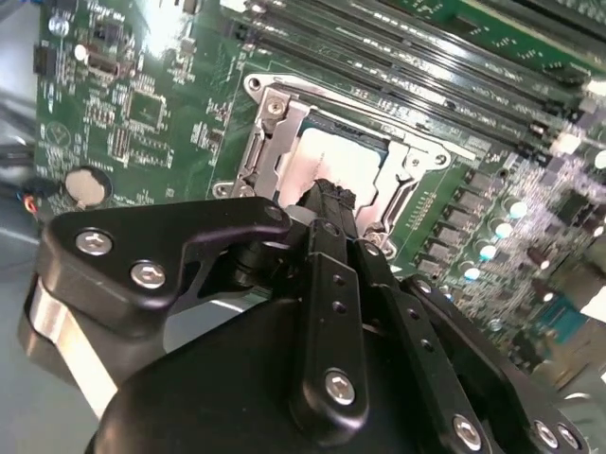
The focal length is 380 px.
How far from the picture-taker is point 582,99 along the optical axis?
154mm

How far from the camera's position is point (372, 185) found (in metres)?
0.181

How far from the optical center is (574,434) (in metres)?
0.080

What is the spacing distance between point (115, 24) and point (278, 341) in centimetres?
15.9

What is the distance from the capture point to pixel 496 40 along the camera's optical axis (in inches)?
5.53

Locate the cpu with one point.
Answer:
[318, 159]

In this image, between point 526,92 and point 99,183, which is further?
point 99,183

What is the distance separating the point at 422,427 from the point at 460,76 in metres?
0.146

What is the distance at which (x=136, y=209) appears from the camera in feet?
0.275

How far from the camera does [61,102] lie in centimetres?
17.8

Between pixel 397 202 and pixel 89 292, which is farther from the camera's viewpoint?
pixel 397 202

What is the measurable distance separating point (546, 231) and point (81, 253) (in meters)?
0.210

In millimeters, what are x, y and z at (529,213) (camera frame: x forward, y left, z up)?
(191, -117, 6)

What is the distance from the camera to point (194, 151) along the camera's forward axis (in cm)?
18.5

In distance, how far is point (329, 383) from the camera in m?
0.062

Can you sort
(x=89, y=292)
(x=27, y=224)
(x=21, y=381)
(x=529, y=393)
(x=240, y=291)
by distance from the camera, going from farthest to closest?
(x=21, y=381)
(x=27, y=224)
(x=240, y=291)
(x=529, y=393)
(x=89, y=292)

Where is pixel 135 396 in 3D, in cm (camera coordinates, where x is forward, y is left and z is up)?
(5.3, 2.4, -2.4)

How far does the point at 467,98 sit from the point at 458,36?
27 millimetres
